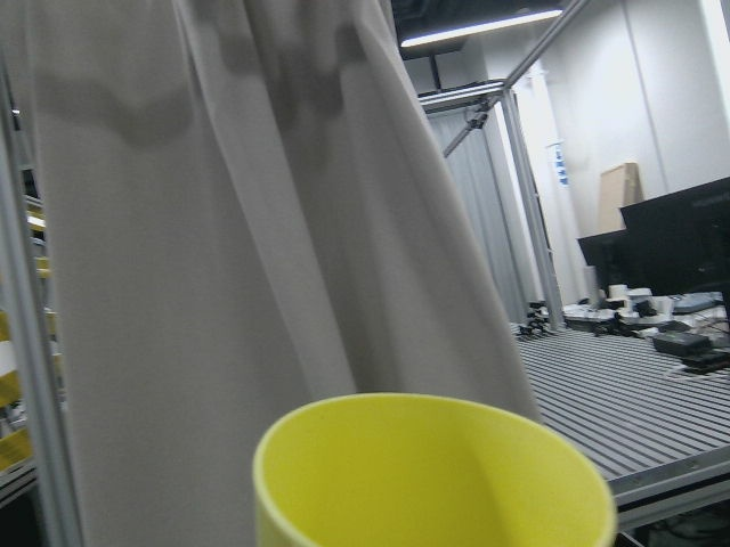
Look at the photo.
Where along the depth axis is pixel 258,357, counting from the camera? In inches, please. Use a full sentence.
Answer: Looking through the camera, pixel 258,357 is about 19.5 inches away.
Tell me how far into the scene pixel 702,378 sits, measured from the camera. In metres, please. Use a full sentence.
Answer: The camera is separated from pixel 702,378 by 0.991 metres.
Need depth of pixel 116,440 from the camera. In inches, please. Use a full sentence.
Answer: The distance from the camera to pixel 116,440 is 18.7 inches.
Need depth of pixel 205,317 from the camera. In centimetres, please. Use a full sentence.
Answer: In this image, the depth of pixel 205,317 is roughly 49.7 centimetres.
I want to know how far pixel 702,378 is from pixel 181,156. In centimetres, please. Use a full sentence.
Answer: The direct distance between pixel 702,378 and pixel 181,156 works out to 99.1 centimetres.
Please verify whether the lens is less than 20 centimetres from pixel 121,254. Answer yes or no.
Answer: No
